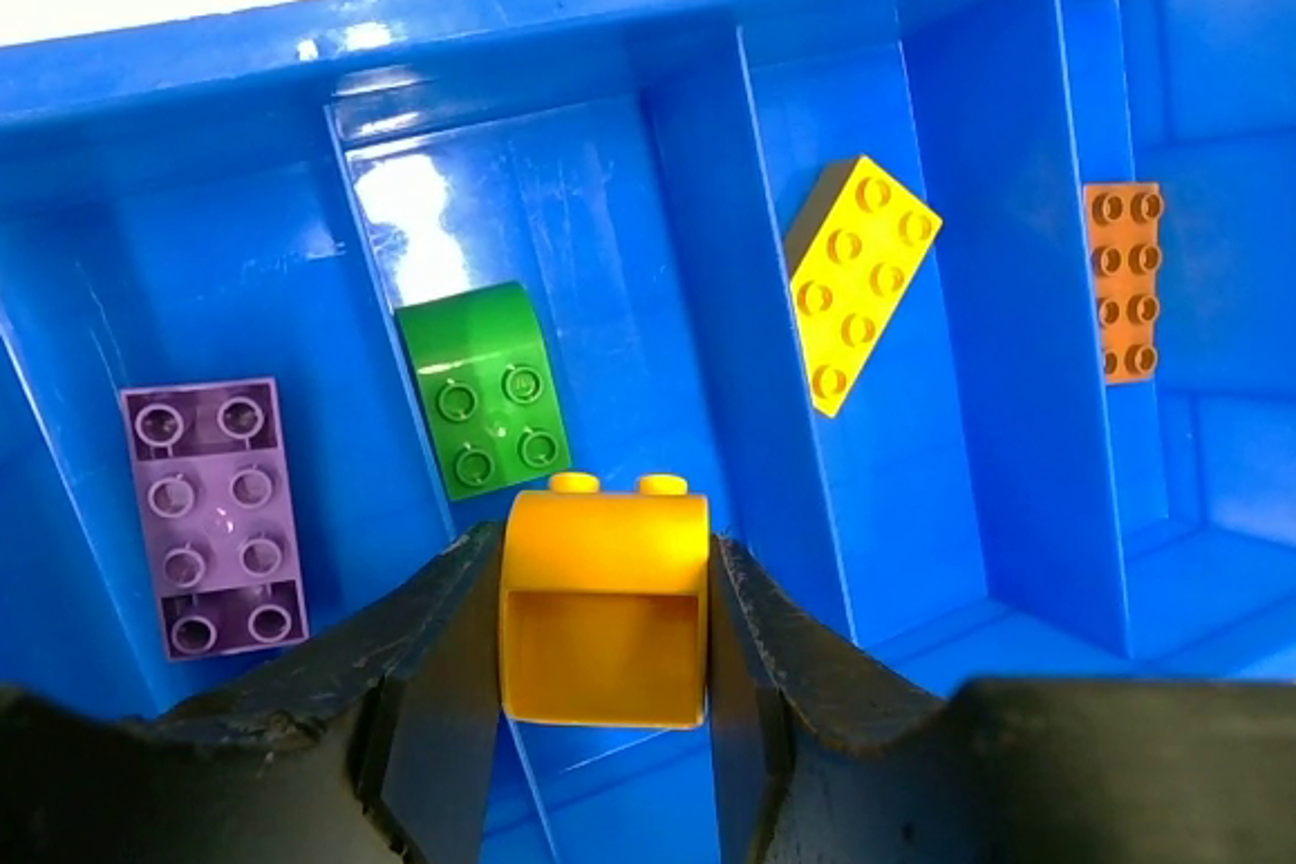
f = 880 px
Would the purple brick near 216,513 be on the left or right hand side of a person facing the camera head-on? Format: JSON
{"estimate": "right"}

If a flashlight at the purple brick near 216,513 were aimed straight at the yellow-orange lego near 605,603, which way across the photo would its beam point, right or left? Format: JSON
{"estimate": "right"}

